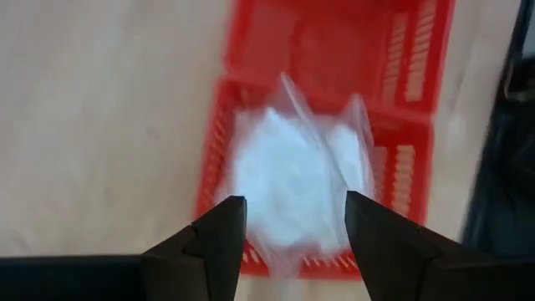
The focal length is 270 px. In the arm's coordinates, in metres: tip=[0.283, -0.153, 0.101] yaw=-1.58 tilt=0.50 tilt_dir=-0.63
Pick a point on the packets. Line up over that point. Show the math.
Packets: at (292, 175)
Spot straight below the gripper: (263, 191)
Offset right in the image ≈ 0.016 m
Offset up in the image ≈ 0.008 m
Image right, in the arm's axes = (cos(yaw), sin(yaw)) = (cos(-1.58), sin(-1.58)) = (-0.009, -1.000)
Image up, in the arm's axes = (-sin(yaw), cos(yaw)) = (1.000, -0.009)
Move = offset right * image right + offset up * image up = 0.016 * (-0.009, -1.000) + 0.008 * (1.000, -0.009) = (0.008, -0.016) m
New position = tip + move = (0.283, -0.153) + (0.008, -0.016) = (0.291, -0.169) m
Length of the move = sqrt(0.008^2 + (-0.016)^2) = 0.018 m
Already lined up (within 0.02 m)? 0.018 < 0.02, so yes
